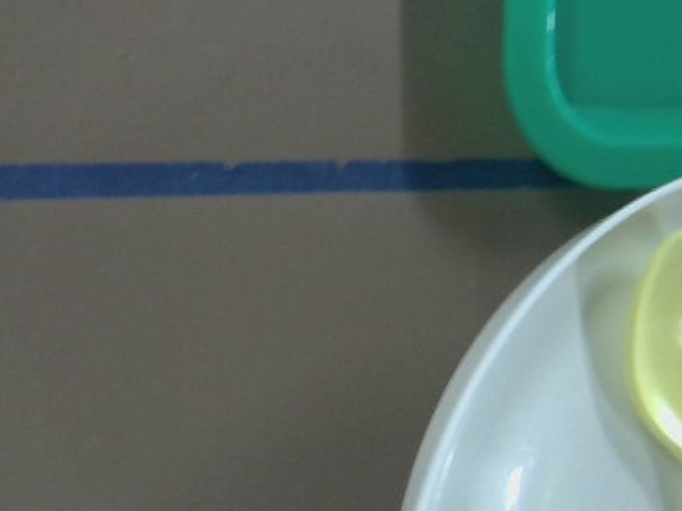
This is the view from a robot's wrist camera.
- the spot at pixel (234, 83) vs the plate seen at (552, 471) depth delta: 46 mm
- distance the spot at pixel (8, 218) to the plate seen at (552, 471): 153 mm
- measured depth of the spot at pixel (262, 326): 225 mm
